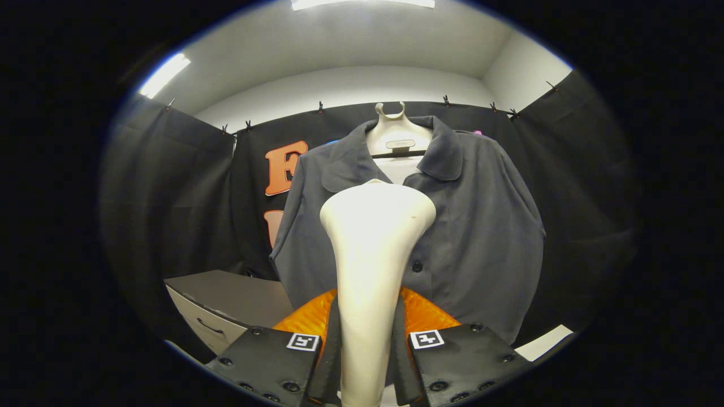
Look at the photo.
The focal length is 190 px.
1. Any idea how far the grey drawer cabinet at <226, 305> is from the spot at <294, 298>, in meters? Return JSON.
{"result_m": 0.295}
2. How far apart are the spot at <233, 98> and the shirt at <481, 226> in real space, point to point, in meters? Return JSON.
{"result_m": 2.749}
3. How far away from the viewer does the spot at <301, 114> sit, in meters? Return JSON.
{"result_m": 0.993}
